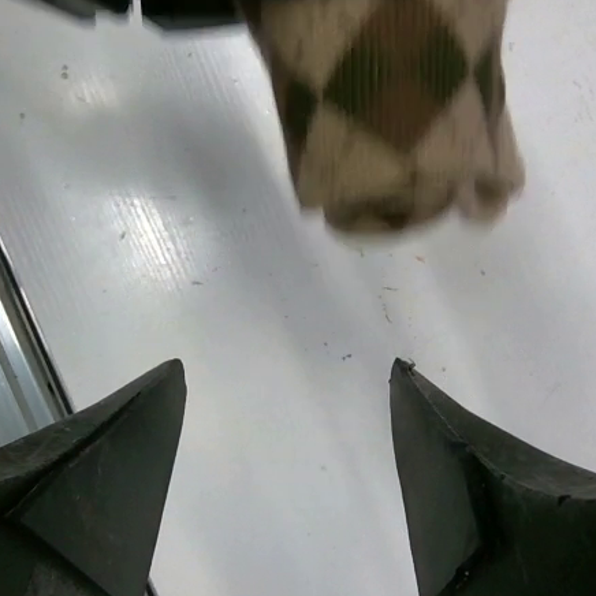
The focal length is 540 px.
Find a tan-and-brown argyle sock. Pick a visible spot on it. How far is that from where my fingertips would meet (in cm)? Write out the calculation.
Where the fingertips would meet: at (285, 374), depth ≈ 14.9 cm
Tan-and-brown argyle sock: at (386, 77), depth ≈ 11.9 cm
Ahead = object depth - fingertip depth = 11.9 - 14.9 = -3.0 cm
Right of the fingertips ≈ 2.3 cm
Down from the fingertips ≈ -7.0 cm
Total distance = √(ahead² + right² + down²) = √((-3.0)² + 2.3² + (-7.0)²) = 8.0 cm
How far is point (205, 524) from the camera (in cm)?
35.7
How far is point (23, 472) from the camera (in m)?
0.074
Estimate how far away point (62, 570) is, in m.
0.076
